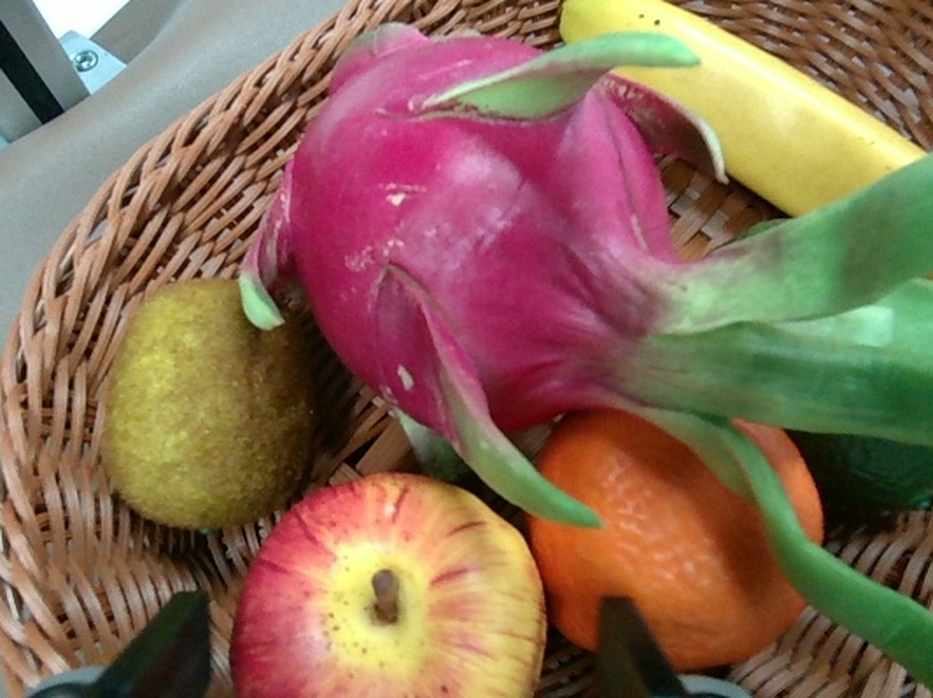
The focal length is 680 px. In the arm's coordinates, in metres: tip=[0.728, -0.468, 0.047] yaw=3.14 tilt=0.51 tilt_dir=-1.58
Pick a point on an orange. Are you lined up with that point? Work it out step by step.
Orange: at (669, 532)
Where the gripper would land: (404, 638)
Error right in the image ≈ 0.059 m
Error up in the image ≈ 0.018 m
Image right, in the arm's axes = (cos(yaw), sin(yaw)) = (cos(3.14), sin(3.14)) = (-1.000, 0.002)
Image up, in the arm's axes = (-sin(yaw), cos(yaw)) = (-0.002, -1.000)
Move = error right × image right + error up × image up = 0.059 × (-1.000, 0.002) + 0.018 × (-0.002, -1.000) = (-0.059, -0.018) m
Target = tip + move = (0.728, -0.468) + (-0.059, -0.018) = (0.669, -0.486) m
Distance to move = √((-0.059)² + (-0.018)²) = 0.062 m
Lined up (within 0.02 m)? 0.062 ≥ 0.02, so no
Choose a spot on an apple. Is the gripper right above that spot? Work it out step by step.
Apple: at (387, 627)
Where the gripper would land: (404, 638)
Error right in the image ≈ -0.002 m
Error up in the image ≈ 0.001 m
Image right, in the arm's axes = (cos(yaw), sin(yaw)) = (cos(3.14), sin(3.14)) = (-1.000, 0.002)
Image up, in the arm's axes = (-sin(yaw), cos(yaw)) = (-0.002, -1.000)
Move = error right × image right + error up × image up = -0.002 × (-1.000, 0.002) + 0.001 × (-0.002, -1.000) = (0.002, -0.001) m
Target = tip + move = (0.728, -0.468) + (0.002, -0.001) = (0.730, -0.469) m
Distance to move = √(0.002² + (-0.001)²) = 0.002 m
Lined up (within 0.02 m)? 0.002 < 0.02, so yes
